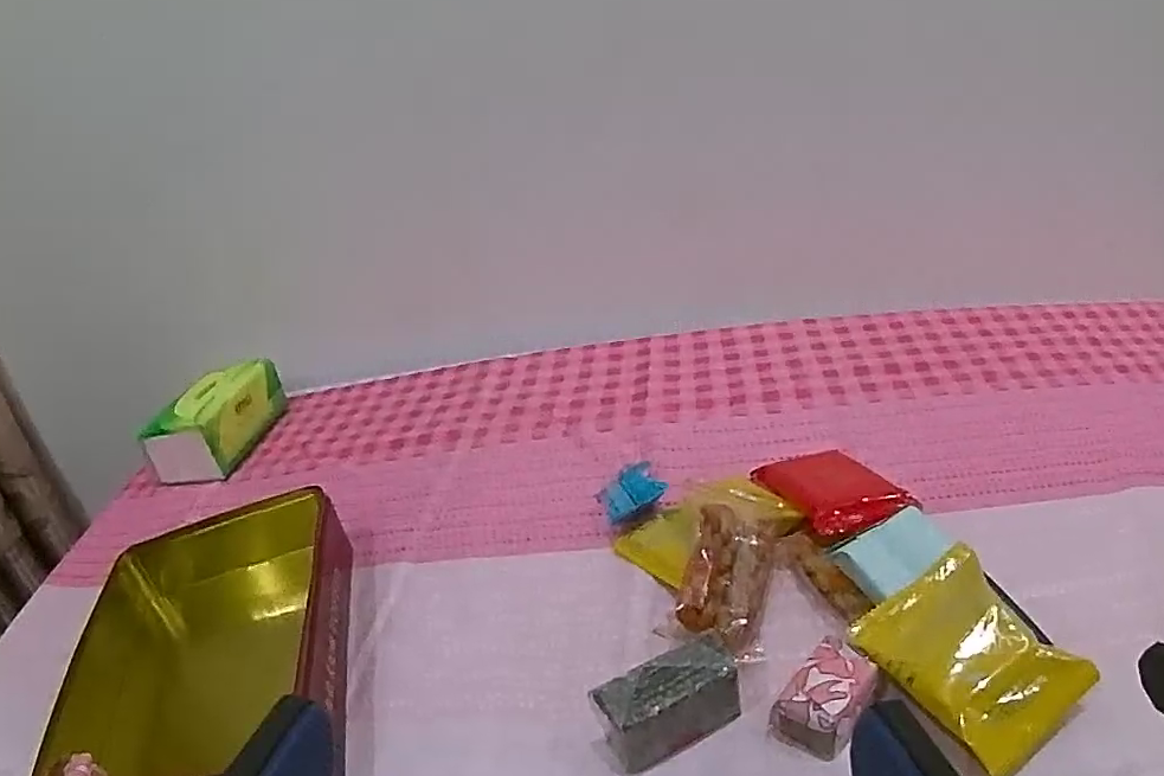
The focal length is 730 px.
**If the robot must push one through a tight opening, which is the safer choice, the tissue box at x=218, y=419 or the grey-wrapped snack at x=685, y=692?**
The grey-wrapped snack

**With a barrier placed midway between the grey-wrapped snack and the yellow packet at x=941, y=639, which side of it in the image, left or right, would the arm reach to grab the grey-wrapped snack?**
Left

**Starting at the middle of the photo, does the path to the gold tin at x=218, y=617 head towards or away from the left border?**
Towards

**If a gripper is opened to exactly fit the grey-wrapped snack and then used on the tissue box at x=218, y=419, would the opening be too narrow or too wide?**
Too narrow

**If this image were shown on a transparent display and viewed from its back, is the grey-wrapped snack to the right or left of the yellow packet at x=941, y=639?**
Right

